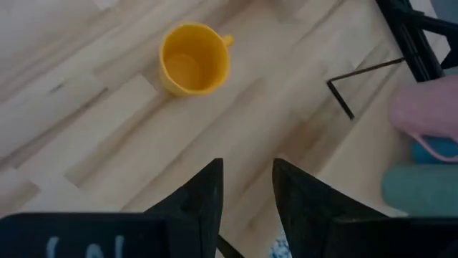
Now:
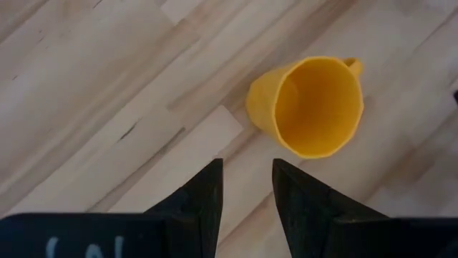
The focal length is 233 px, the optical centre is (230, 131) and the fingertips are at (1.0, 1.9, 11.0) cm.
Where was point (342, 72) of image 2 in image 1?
[215, 40]
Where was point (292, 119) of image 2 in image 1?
[197, 86]
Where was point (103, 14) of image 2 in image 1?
out of view
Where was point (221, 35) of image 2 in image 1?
[139, 22]
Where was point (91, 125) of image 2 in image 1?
[22, 79]
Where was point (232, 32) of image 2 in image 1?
[149, 21]
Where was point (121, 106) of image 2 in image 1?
[51, 67]
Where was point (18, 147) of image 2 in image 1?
out of view
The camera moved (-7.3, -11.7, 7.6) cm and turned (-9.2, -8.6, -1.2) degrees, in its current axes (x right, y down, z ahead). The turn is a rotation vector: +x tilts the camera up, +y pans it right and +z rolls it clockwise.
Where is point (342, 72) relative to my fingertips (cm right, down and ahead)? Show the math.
Same point in image 1: (215, 40)
Lens distortion: small
Without the rotation = (215, 40) rotated by (9.2, 8.6, 1.2) degrees = (253, -7)
Parallax in x = 253 - 342 = -89 px
Pixels from centre = 253 - 230 = 23 px
Depth = (focal length * move right - pixels from centre * move ahead) / parallax = (233 * (-7.3) - 23 * 7.6) / (-89) = (-1700.9 - 174.8) / (-89) = -1875.7 / (-89) = 21.1 cm
Right of the camera = (x - centre x) * depth / focal length = (342 - 230) * 21.1 / 233 = 10.1 cm
Down from the camera = (y - centre y) * depth / focal length = (72 - 131) * 21.1 / 233 = -5.3 cm
From the fingertips = (right, down, depth) - fingertips = (10.1, -5.3, 21.1) - (1.0, 1.9, 11.0) = (9.1, -7.2, 10.1) cm
Between the fingers? no
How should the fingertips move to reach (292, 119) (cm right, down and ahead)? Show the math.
Same point in image 1: (197, 86)
Lens distortion: small
Without the rotation = (197, 86) rotated by (9.2, 8.6, 1.2) degrees = (233, 46)
Parallax in y = 46 - 119 = -73 px
Pixels from centre = 46 - 131 = -85 px
Depth = (focal length * move down - pixels from centre * move ahead) / parallax = (233 * (-11.7) - (-85) * 7.6) / (-73) = (-2726.1 - (-646)) / (-73) = -2080.1 / (-73) = 28.5 cm
Right of the camera = (x - centre x) * depth / focal length = (292 - 230) * 28.5 / 233 = 7.6 cm
Down from the camera = (y - centre y) * depth / focal length = (119 - 131) * 28.5 / 233 = -1.5 cm
From the fingertips = (right, down, depth) - fingertips = (7.6, -1.5, 28.5) - (1.0, 1.9, 11.0) = (6.6, -3.4, 17.5) cm
Between the fingers? no
